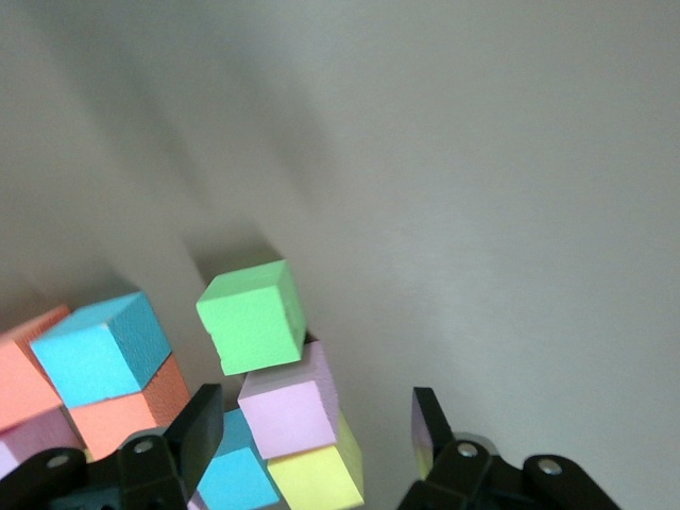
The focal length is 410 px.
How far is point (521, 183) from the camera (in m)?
0.312
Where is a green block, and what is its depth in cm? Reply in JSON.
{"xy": [254, 317], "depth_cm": 27.8}
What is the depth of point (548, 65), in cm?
28.7
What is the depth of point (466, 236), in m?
0.325
